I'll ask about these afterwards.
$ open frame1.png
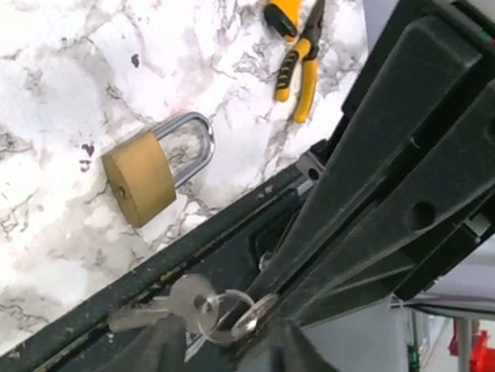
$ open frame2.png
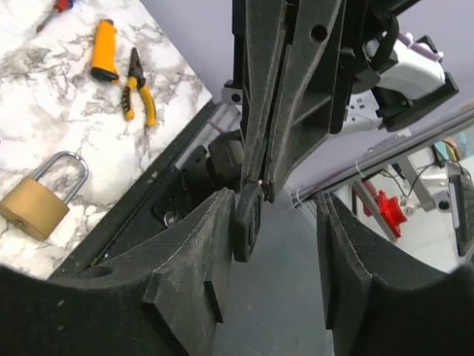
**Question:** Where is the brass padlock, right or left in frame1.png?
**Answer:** left

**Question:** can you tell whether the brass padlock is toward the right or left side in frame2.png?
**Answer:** left

